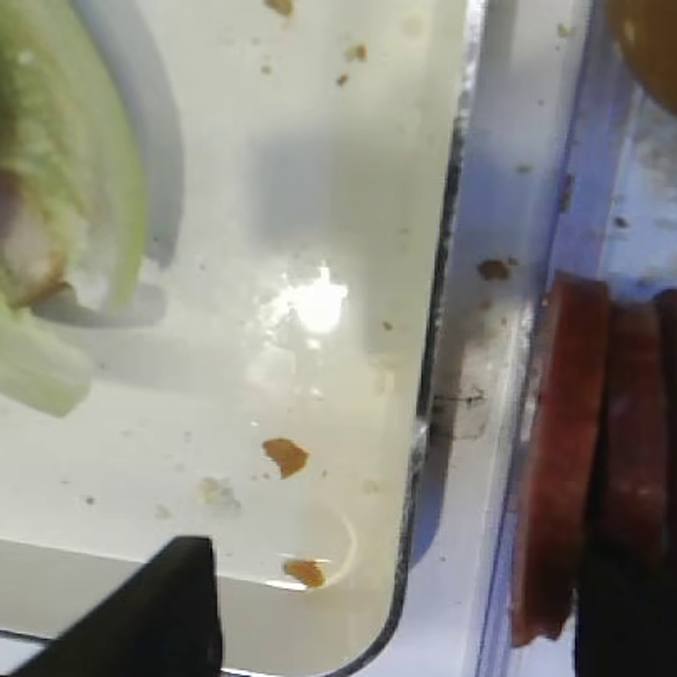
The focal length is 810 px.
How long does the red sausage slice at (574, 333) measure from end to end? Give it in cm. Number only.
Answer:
6.0
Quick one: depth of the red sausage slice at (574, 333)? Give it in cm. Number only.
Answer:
13.0
